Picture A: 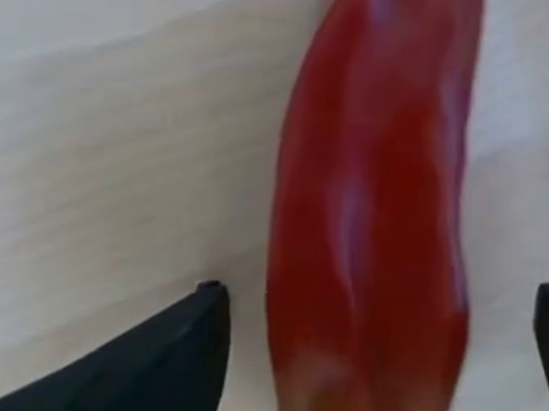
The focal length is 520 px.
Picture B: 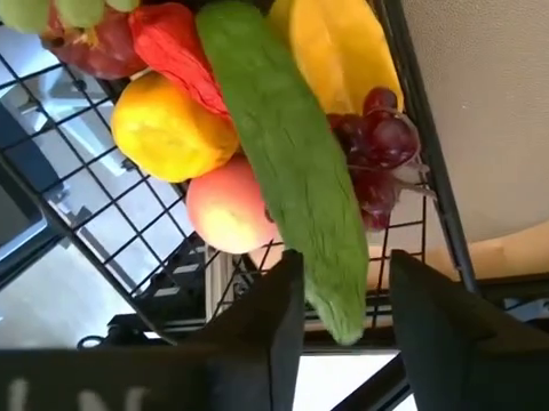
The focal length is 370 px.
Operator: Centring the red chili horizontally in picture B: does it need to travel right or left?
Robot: right
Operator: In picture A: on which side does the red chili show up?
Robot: right
